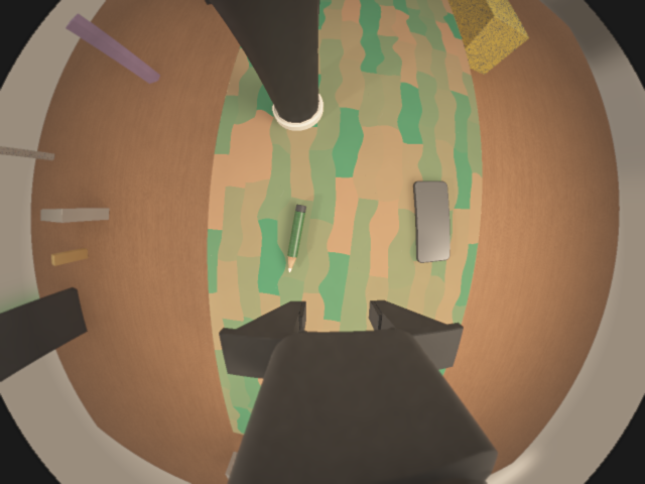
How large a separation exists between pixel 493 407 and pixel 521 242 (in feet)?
5.623

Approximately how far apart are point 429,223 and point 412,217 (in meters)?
0.034

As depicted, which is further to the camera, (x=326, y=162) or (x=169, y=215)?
(x=169, y=215)

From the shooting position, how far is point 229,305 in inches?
15.66

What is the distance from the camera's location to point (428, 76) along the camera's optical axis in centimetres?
33.9

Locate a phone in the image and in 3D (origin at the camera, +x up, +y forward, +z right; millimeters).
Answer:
(431, 221), at (37, 366, 198)

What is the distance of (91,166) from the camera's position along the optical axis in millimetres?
1088

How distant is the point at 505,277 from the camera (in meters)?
1.147

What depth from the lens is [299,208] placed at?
1.174 ft

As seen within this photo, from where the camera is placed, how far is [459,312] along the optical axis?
395 mm

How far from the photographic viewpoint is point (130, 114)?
104.4 centimetres

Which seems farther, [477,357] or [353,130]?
[477,357]

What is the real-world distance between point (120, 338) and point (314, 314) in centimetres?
211.9

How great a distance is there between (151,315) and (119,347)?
794 mm

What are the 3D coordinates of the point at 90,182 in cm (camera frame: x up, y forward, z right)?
(52.0, 110.3, -201.5)

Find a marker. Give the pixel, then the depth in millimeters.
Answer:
(295, 234), 363 millimeters

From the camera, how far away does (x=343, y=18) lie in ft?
1.059

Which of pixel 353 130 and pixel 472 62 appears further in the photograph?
pixel 472 62

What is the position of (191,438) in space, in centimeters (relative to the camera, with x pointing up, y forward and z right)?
(-207.8, 138.8, -138.4)
